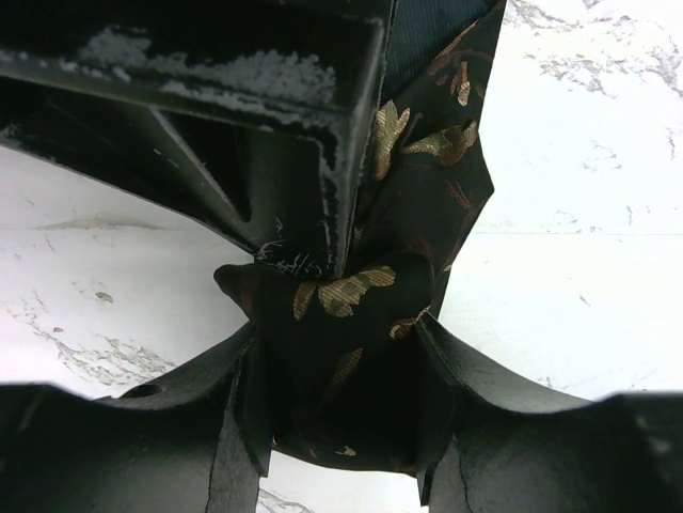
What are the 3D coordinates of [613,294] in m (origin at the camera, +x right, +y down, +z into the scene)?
(0.102, 0.014, 0.159)

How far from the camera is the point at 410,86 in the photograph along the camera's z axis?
133 mm

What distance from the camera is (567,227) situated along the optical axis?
6.02 inches

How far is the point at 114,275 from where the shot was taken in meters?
0.17

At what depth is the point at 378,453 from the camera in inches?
4.97

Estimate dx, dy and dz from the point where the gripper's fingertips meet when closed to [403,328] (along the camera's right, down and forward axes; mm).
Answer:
(18, 2, -29)

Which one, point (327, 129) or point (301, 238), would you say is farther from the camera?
point (301, 238)

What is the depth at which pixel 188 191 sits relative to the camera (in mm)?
90

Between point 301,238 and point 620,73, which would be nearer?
point 301,238

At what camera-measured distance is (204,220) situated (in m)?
0.10

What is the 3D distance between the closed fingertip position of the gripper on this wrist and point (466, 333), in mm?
54

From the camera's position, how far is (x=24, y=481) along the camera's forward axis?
0.113ft

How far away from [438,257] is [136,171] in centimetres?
9.6

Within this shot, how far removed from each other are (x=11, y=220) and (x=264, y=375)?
0.13 m

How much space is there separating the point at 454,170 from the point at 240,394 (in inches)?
3.82

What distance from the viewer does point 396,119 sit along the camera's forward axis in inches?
5.27

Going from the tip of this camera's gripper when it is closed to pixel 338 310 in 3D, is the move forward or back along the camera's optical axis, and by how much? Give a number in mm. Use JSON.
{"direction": "back", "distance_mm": 37}

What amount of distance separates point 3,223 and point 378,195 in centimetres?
14.8

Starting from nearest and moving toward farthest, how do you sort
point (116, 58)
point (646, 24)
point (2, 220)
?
point (116, 58) < point (646, 24) < point (2, 220)

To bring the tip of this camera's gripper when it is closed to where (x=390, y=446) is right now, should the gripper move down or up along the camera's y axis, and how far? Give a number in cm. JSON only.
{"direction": "down", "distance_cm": 3.8}

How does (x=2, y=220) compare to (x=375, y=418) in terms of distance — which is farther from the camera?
(x=2, y=220)

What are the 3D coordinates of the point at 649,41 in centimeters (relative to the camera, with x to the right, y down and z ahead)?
(9.8, -7.0, 13.4)

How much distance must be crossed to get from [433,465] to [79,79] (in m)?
0.10

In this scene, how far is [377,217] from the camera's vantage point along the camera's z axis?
141 millimetres

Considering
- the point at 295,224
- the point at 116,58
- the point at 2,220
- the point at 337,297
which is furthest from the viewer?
the point at 2,220

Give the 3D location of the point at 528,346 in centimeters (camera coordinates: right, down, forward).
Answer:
(7.3, 3.5, 16.7)

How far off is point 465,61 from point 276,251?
0.09 meters
